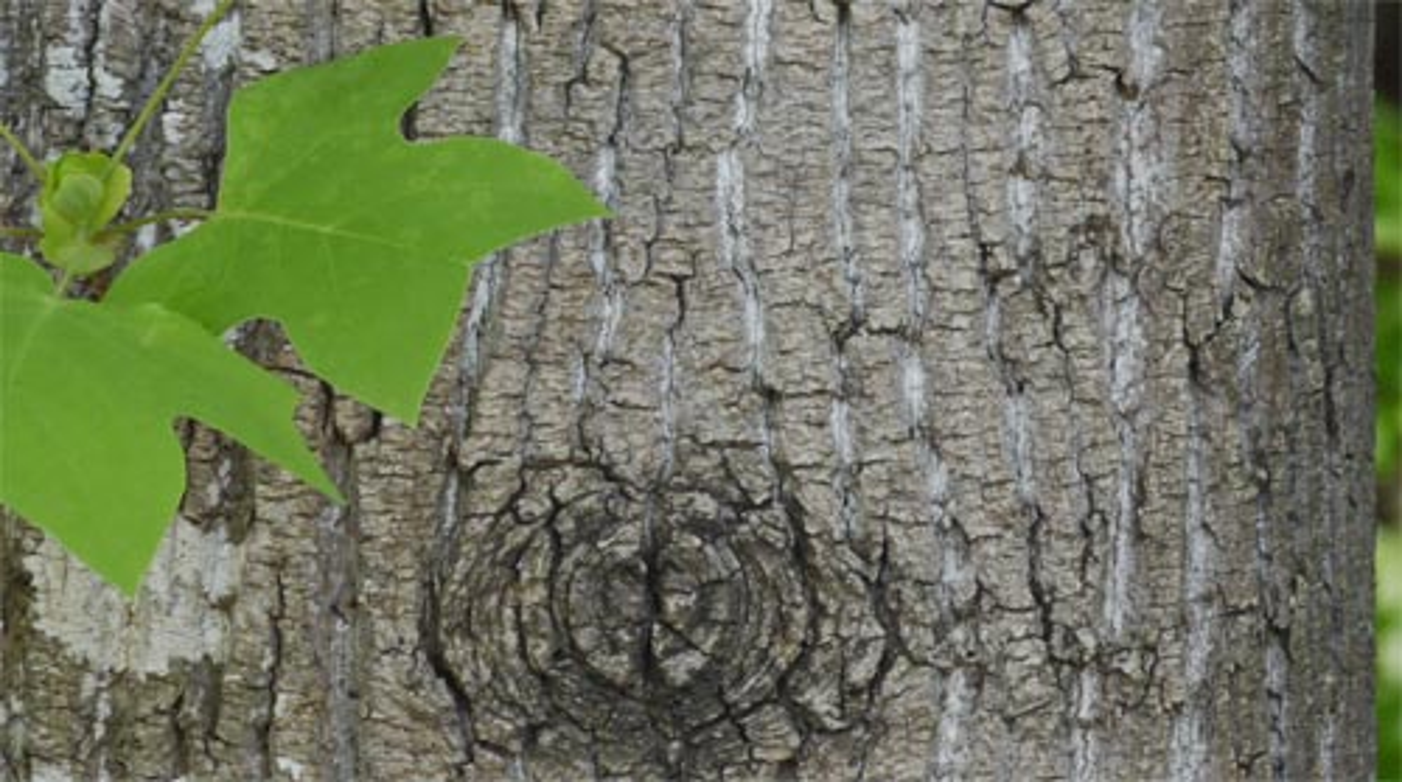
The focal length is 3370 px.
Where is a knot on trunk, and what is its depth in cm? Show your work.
Pixel: (646, 629)
Endpoints: (438, 606), (876, 640)
Apparent size = √((876 - 438)² + (640 - 606)²) = 439 px
Physical size ≈ 11.9 cm
Distance from the camera = focal length · physical size / apparent size = 3370 · 11.9 / 439 = 91.4 cm
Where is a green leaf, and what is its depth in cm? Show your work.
Pixel: (357, 225)
Endpoints: (110, 298), (542, 158)
Apparent size = √((542 - 110)² + (298 - 158)²) = 454 px
Physical size ≈ 11.6 cm
Distance from the camera = focal length · physical size / apparent size = 3370 · 11.6 / 454 = 86.1 cm
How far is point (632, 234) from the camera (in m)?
0.92
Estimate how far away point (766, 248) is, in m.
0.92
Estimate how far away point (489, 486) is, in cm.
91.9
